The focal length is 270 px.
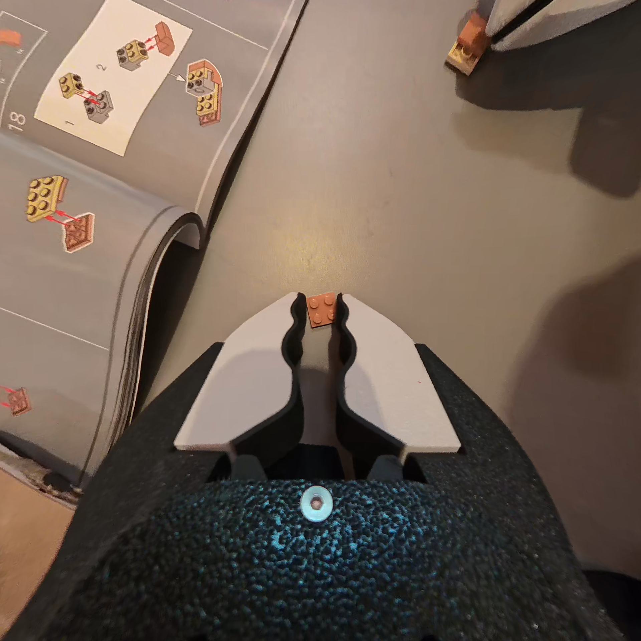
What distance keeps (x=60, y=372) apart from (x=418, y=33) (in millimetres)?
253

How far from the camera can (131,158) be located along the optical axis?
129 mm

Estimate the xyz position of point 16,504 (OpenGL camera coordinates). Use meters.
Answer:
(-0.144, -0.087, -0.127)

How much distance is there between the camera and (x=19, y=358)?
11.9 centimetres

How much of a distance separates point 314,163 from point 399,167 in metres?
0.047

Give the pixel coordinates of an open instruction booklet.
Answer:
(104, 173)

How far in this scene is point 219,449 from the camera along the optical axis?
6.2cm

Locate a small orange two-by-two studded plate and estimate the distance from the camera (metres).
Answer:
(322, 310), 0.144 metres

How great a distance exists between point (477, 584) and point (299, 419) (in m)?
0.047

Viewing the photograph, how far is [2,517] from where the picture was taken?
12.7cm

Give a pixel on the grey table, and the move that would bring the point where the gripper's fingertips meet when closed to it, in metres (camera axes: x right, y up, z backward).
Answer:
[381,173], offset (0.035, 0.070, -0.007)

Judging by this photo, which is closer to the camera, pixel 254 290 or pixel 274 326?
pixel 274 326

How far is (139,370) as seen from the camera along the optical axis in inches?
4.80

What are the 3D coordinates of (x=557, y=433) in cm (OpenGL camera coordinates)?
(13.8, -6.6, -15.7)

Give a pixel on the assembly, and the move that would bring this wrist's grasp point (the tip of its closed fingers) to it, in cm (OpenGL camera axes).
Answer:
(466, 52), offset (8.2, 13.8, -0.7)

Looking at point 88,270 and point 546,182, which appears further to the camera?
point 546,182

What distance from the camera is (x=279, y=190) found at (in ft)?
0.474

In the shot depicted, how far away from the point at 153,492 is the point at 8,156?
0.451 ft

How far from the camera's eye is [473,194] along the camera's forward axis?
154mm

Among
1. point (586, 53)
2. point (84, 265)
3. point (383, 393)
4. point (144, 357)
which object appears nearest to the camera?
point (383, 393)

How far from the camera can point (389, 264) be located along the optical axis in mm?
149
